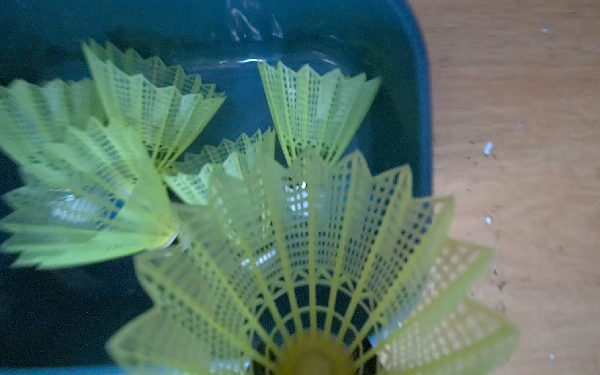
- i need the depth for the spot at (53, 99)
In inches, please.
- 5.2 in.
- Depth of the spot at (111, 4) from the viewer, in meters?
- 0.131 m.
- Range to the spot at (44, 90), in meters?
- 0.132 m.
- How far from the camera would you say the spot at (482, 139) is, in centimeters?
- 17.5 cm.
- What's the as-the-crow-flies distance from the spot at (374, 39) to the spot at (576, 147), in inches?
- 6.1 in.
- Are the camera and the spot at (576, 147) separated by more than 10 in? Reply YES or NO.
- NO.
